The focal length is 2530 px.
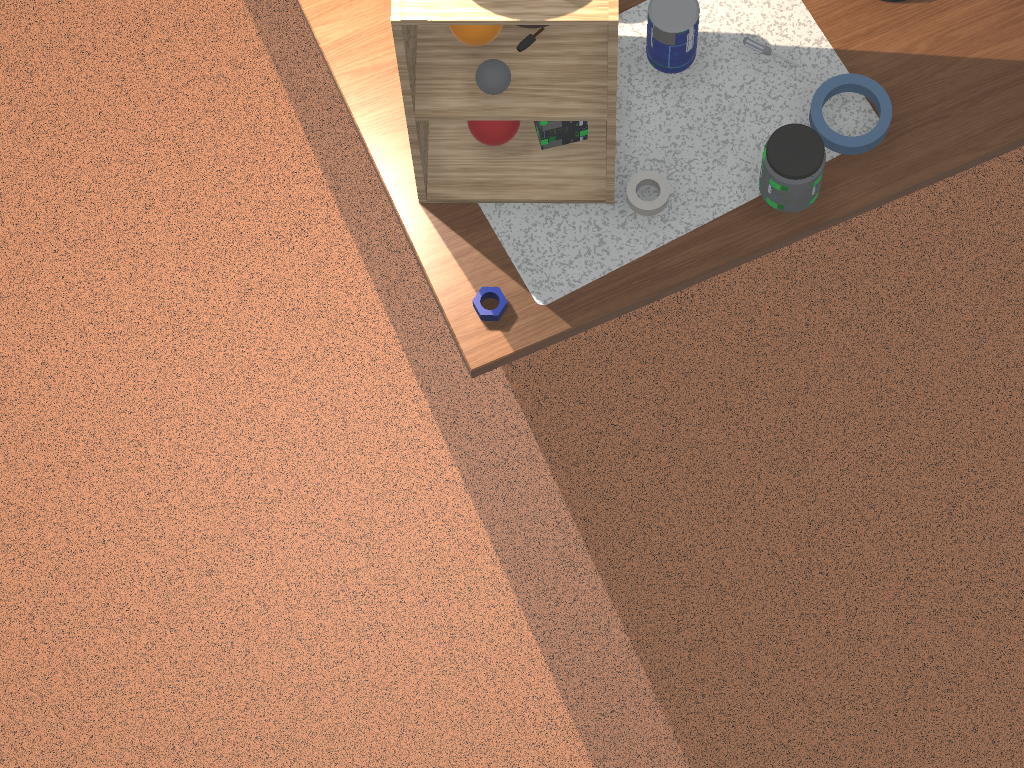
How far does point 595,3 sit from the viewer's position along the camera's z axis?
280.7cm

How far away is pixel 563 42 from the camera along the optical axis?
3.062m

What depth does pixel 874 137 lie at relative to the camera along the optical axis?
3.258 metres

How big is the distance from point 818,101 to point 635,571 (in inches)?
40.14

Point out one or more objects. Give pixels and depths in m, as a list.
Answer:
- screwdriver [763, 48]: 3.319 m
- jar [792, 168]: 3.149 m

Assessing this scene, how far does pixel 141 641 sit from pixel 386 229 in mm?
800

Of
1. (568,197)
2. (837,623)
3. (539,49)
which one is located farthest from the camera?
(837,623)

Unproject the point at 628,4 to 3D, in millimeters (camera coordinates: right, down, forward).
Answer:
(155, -504, 3362)

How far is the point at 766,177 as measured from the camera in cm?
319.2

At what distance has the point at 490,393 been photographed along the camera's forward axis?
162.81 inches

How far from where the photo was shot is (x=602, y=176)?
3.265m

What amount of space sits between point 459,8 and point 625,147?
1.752 feet

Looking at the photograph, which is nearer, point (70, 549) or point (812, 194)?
point (812, 194)

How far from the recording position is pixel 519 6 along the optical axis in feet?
9.214

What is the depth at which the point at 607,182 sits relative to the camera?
10.504 feet

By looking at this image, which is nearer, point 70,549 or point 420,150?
point 420,150

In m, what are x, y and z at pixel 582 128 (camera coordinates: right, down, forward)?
(0.090, -0.328, 3.249)

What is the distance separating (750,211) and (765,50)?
0.744ft
